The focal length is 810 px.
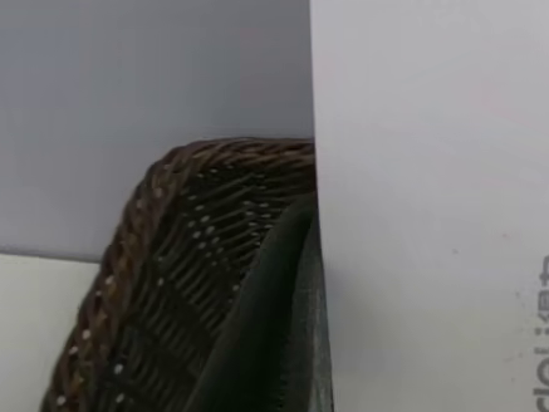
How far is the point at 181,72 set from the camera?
329mm

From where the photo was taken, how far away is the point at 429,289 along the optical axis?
14.2cm

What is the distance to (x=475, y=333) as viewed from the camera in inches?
5.56

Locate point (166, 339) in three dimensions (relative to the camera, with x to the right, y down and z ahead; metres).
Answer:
(-0.039, 0.051, 0.323)

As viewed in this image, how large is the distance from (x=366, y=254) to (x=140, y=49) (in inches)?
7.97

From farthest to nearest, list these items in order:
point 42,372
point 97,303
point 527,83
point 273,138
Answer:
point 42,372
point 273,138
point 97,303
point 527,83

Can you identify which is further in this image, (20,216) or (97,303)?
(20,216)

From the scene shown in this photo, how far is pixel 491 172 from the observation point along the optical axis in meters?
0.134

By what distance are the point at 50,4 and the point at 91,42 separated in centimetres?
1.8

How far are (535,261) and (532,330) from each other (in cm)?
1.3

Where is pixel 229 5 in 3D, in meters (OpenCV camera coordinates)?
(-0.014, -0.069, 0.298)

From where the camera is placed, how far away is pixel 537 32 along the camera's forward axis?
0.416 feet

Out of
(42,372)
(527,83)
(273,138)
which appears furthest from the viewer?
(42,372)

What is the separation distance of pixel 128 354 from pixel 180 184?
0.069 m

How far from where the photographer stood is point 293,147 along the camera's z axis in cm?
33.4

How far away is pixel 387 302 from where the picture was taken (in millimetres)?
145

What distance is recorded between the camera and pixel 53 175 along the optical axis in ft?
1.310

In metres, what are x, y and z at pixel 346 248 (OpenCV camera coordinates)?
(0.013, 0.008, 0.146)

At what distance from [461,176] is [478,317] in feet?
0.084

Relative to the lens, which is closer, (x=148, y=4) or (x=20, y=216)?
(x=148, y=4)

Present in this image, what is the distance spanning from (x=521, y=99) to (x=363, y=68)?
27 mm

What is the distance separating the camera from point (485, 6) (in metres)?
0.129
